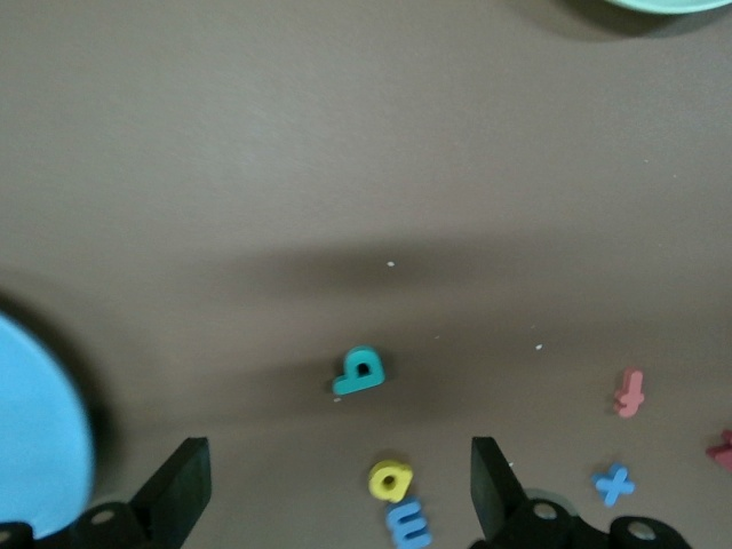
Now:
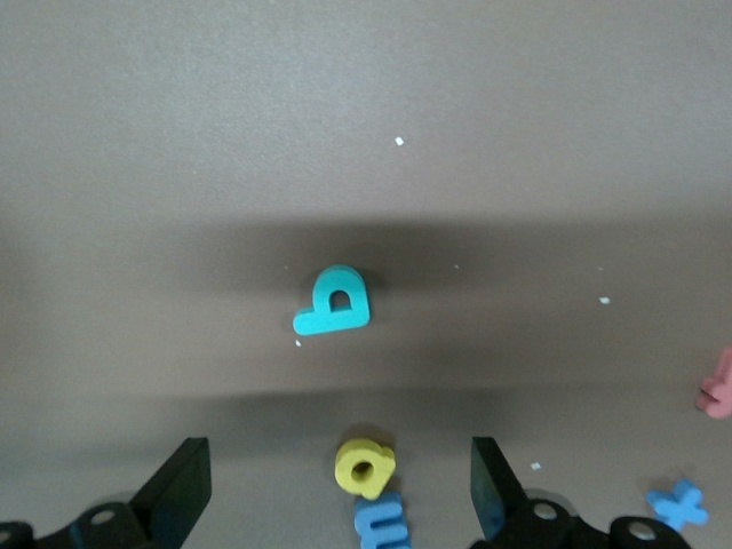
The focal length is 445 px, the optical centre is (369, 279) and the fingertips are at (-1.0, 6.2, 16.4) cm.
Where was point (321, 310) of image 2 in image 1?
[351, 377]
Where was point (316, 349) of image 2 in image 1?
[349, 403]
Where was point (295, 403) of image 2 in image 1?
[338, 440]
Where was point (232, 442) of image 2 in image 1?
[296, 473]
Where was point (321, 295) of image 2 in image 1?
[350, 367]
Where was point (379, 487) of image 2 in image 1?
[401, 493]
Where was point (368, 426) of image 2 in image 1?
[390, 450]
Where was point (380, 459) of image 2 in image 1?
[401, 472]
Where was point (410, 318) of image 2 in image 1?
[411, 374]
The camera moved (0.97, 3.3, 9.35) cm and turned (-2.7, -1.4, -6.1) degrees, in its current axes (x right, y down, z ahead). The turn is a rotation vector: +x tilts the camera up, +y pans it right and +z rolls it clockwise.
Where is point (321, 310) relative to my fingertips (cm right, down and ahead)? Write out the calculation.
Match in image 1: (351, 377)
Lens distortion: small
Without the rotation = (351, 377) rotated by (2.7, 1.4, 6.1) degrees = (353, 353)
Disparity in y = 353 - 310 = 43 px
Pixels from centre = 353 - 279 = 74 px
Depth = (focal length · move down - pixels from centre · move ahead) / disparity = (445 · 3.3 - 74 · 9.35) / 43 = (1468.5 - 691.9) / 43 = 776.6 / 43 = 18.1 cm
Right of the camera = (x - centre x) · depth / focal length = (321 - 369) · 18.1 / 445 = -2.0 cm
Down from the camera = (y - centre y) · depth / focal length = (310 - 279) · 18.1 / 445 = 1.3 cm
Offset = (right, down, depth) - fingertips = (-2.0, 1.3, 18.1) - (-1.0, 6.2, 16.4) = (-1.0, -4.9, 1.7) cm
Would closing now pinch that exact spot? no
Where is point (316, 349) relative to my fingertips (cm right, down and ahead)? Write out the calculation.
Match in image 1: (349, 403)
Lens distortion: small
Without the rotation = (349, 403) rotated by (2.7, 1.4, 6.1) degrees = (348, 378)
Disparity in x = 348 - 316 = 32 px
Pixels from centre = 348 - 369 = -21 px
Depth = (focal length · move right - pixels from centre · move ahead) / disparity = (445 · 0.97 - (-21) · 9.35) / 32 = (431.65 - (-196.35)) / 32 = 628 / 32 = 19.6 cm
Right of the camera = (x - centre x) · depth / focal length = (316 - 369) · 19.6 / 445 = -2.3 cm
Down from the camera = (y - centre y) · depth / focal length = (349 - 279) · 19.6 / 445 = 3.1 cm
Offset = (right, down, depth) - fingertips = (-2.3, 3.1, 19.6) - (-1.0, 6.2, 16.4) = (-1.3, -3.1, 3.2) cm
Would closing now pinch that exact spot? no
